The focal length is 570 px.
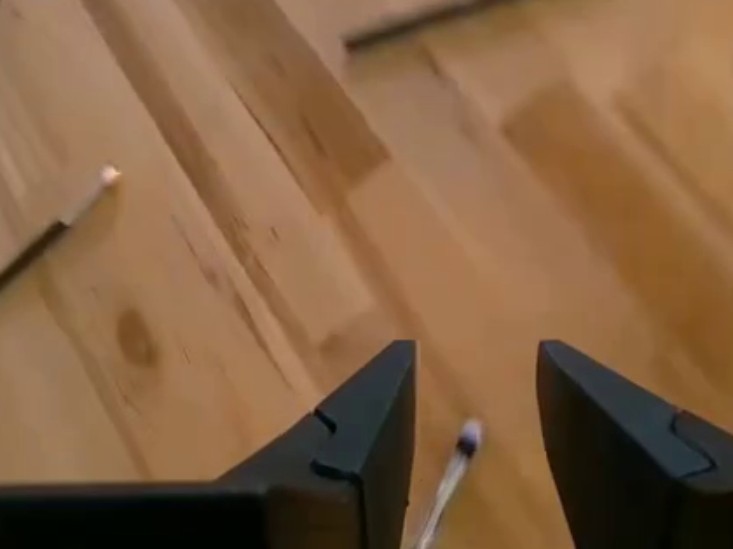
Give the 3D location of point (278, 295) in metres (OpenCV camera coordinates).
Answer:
(-0.039, 0.009, 0.264)

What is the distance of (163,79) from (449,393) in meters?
0.217

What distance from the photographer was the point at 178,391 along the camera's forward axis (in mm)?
273

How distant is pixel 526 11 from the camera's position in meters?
0.247

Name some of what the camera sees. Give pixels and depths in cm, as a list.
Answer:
- brush (444, 485): 22.4 cm

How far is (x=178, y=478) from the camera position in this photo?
26.6 centimetres

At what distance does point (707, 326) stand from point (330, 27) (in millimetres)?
217

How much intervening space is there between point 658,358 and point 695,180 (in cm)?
7.3

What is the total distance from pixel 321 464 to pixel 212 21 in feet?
0.958

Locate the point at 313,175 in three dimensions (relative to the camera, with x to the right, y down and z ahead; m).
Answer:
(-0.024, -0.046, 0.268)

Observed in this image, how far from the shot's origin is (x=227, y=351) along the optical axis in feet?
0.879

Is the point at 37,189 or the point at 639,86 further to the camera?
the point at 37,189

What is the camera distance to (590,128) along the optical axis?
0.230 meters

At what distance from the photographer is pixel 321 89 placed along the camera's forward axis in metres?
0.274

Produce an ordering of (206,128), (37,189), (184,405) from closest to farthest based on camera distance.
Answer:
(184,405) < (206,128) < (37,189)

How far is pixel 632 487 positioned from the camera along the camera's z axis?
6.5 centimetres

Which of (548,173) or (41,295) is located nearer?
(548,173)

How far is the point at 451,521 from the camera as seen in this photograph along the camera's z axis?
0.737ft
